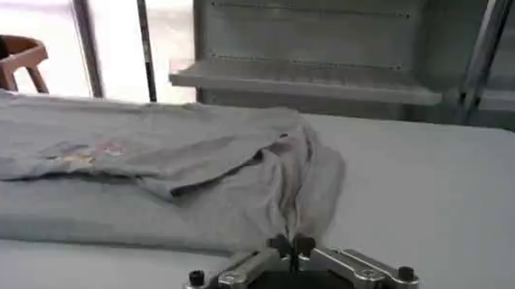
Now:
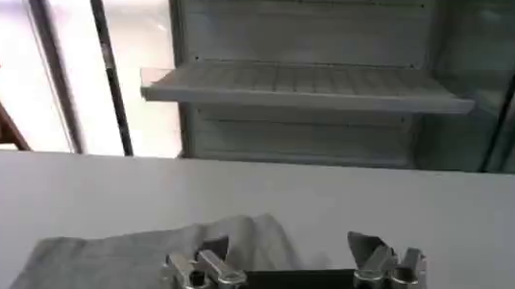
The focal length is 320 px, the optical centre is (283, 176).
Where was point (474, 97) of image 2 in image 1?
[442, 92]
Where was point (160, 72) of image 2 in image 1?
[184, 64]
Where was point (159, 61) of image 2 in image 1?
[182, 55]
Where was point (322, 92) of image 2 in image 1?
[316, 83]
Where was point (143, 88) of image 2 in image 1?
[171, 75]
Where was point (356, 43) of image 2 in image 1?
[351, 46]
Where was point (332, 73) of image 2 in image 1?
[328, 70]
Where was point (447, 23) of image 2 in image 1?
[427, 31]
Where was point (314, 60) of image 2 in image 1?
[314, 60]
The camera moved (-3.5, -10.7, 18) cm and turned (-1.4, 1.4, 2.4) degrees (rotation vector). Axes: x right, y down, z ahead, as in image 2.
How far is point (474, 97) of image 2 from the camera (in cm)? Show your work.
In image 1: (442, 92)
Lens distortion: small
Without the rotation = (442, 92) rotated by (1.4, -1.4, -2.4) degrees = (430, 78)
Disparity in x = 430 - 474 = -44 px
Pixels from centre = 430 - 283 = 147 px
Depth = (focal length * move right - pixels from centre * move ahead) / disparity = (320 * (-3.5) - 147 * 18) / (-44) = (-1120 - 2646) / (-44) = -3766 / (-44) = 85.6 cm
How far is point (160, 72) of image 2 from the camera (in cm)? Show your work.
In image 1: (184, 64)
Lens distortion: small
Without the rotation = (184, 64) rotated by (1.4, -1.4, -2.4) degrees = (170, 59)
Disparity in y = 59 - 72 = -13 px
Pixels from centre = 59 - 176 = -117 px
Depth = (focal length * move down - pixels from centre * move ahead) / disparity = (320 * (-10.7) - (-117) * 18) / (-13) = (-3424 - (-2106)) / (-13) = -1318 / (-13) = 101.4 cm
